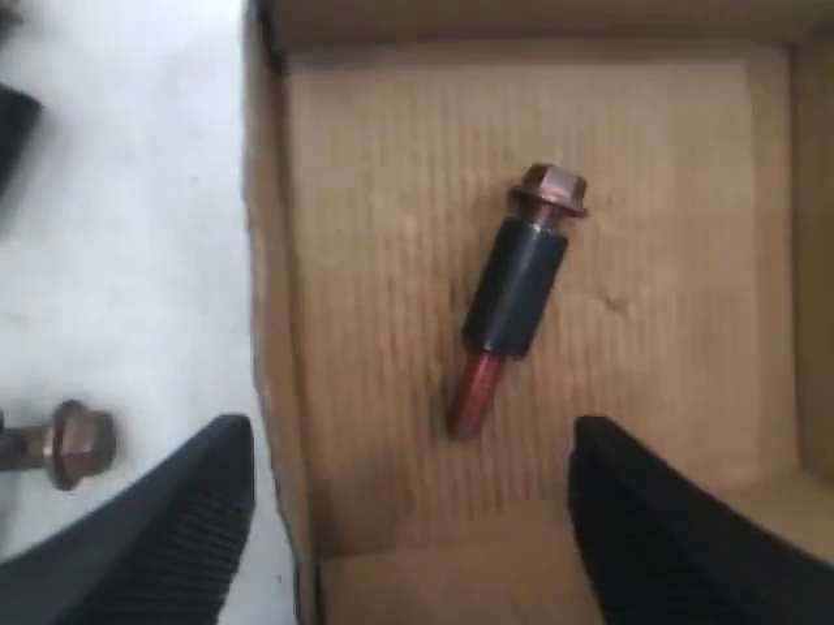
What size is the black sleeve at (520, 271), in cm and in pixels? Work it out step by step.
True size ≈ 3.3 cm
Edges: (491, 353), (537, 226)
Size in the image = sqrt((537 - 491)^2 + (353 - 226)^2) = 135 px
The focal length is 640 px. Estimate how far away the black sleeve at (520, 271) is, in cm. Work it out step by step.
Distance from the camera = focal length * true size / size in the image = 640 * 3.3 / 135 = 15.6 cm
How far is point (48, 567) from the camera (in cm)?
6.8
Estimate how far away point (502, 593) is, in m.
0.145
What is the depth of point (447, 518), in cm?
17.7
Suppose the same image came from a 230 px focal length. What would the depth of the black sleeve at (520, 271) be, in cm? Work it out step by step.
Distance from the camera = focal length * true size / size in the image = 230 * 3.3 / 135 = 5.6 cm
